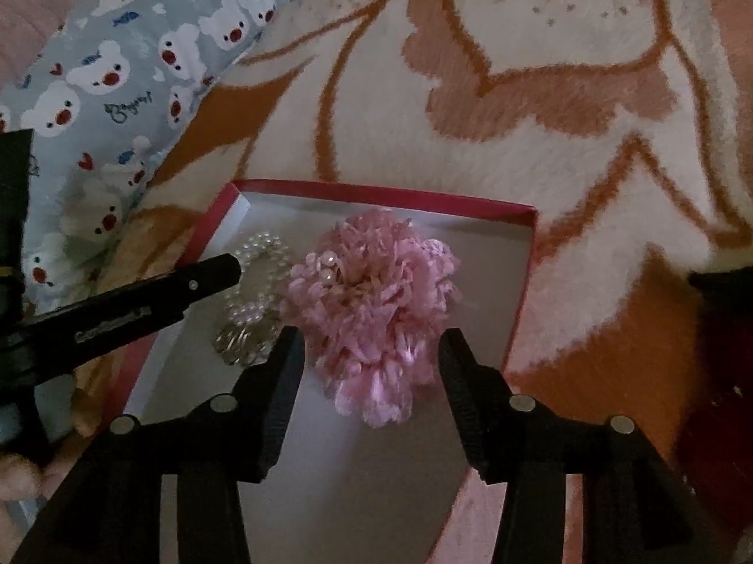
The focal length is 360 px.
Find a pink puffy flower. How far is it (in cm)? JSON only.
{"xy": [367, 302], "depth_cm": 14.0}
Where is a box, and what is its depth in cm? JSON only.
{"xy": [348, 516], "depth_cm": 12.7}
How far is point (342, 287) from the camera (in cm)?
15.8
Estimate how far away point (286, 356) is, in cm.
10.1
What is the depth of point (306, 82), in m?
0.319
